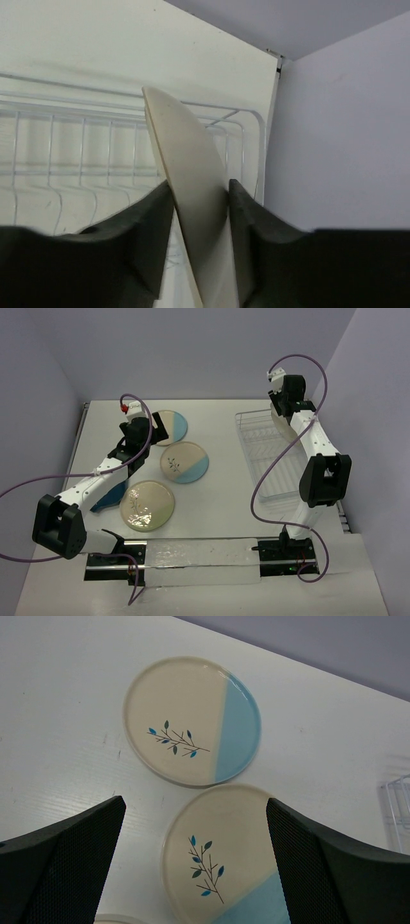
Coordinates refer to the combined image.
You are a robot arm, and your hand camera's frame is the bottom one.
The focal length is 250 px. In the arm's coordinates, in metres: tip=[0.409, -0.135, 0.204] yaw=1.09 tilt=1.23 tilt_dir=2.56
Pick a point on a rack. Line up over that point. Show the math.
Rack: at (399, 808)
Where the gripper would land: (162, 832)
Error right in the image: about 0.403 m
Error up in the image: about 0.053 m
Image right, in the arm's axes = (cos(yaw), sin(yaw)) = (cos(1.09), sin(1.09)) = (0.462, 0.887)
Image up, in the arm's axes = (-sin(yaw), cos(yaw)) = (-0.887, 0.462)
Move = error right * image right + error up * image up = 0.403 * (0.462, 0.887) + 0.053 * (-0.887, 0.462) = (0.139, 0.382) m
New position = tip + move = (0.409, -0.135) + (0.139, 0.382) = (0.548, 0.247) m
Distance to move = sqrt(0.139^2 + 0.382^2) = 0.407 m
Lined up before the move (within 0.02 m)? 0.407 >= 0.02, so no
